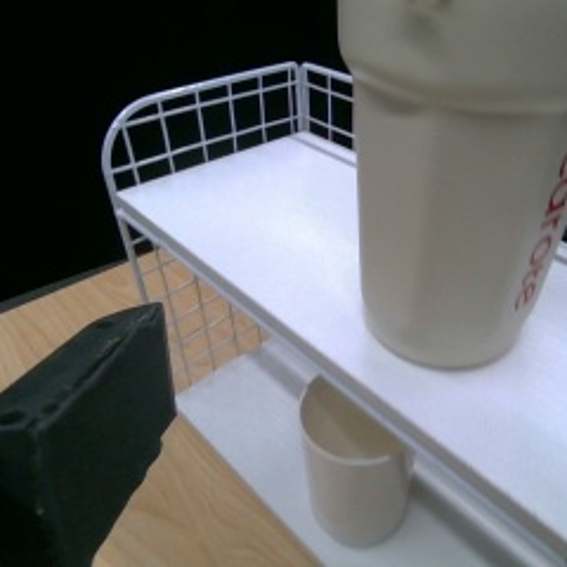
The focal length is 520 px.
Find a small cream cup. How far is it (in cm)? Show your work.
Pixel: (355, 480)
Opposite edges: (305, 461), (412, 461)
Span in pixels = 412 - 305 = 107 px
Real span ≈ 5.9 cm
Distance = focal length × real span / span in pixels = 520 × 5.9 / 107 = 28.7 cm
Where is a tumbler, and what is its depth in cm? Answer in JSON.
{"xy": [473, 213], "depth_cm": 15.3}
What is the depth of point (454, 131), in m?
0.137
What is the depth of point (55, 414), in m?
0.060
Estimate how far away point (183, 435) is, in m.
0.413
